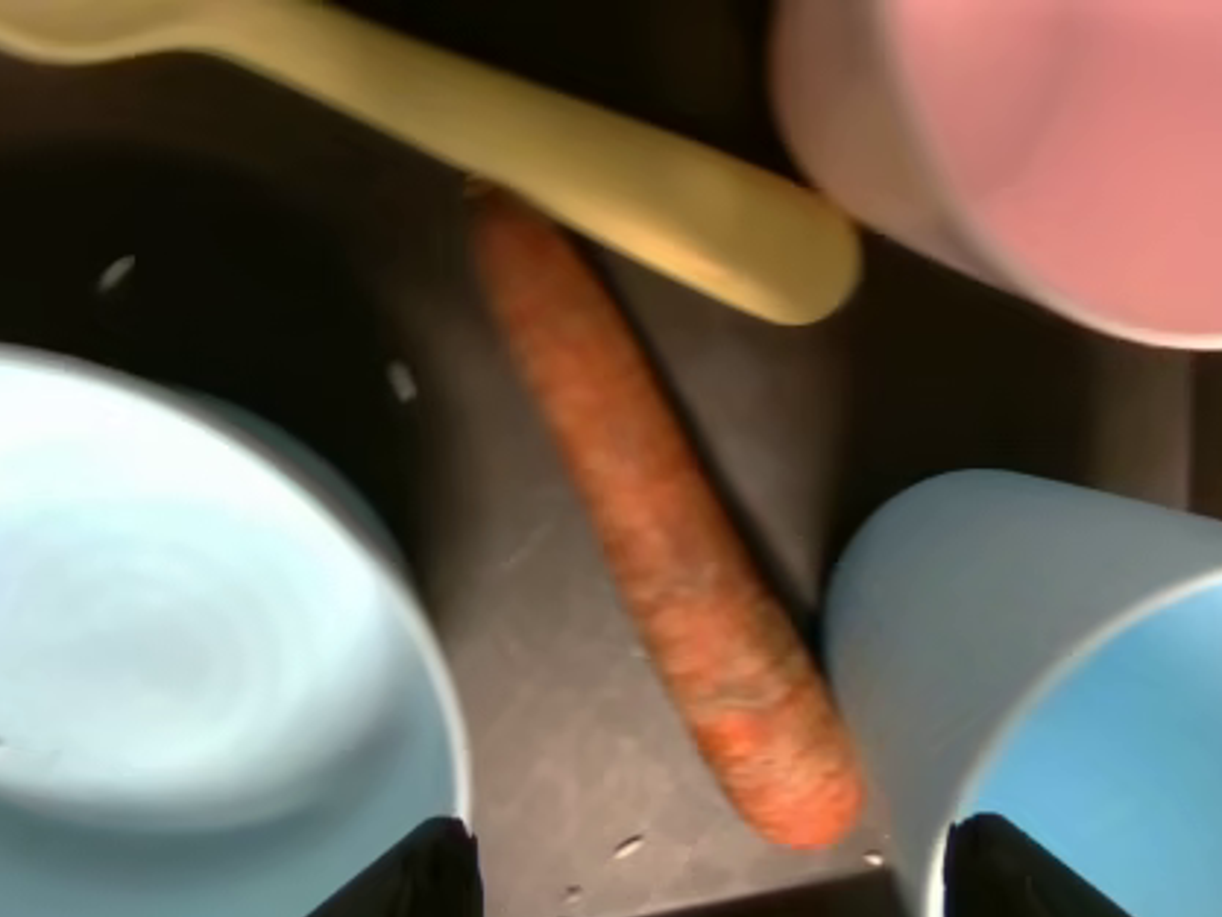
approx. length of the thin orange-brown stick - 5 inches.
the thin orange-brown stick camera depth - 6 inches.
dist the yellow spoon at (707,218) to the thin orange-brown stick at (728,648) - 3 inches.
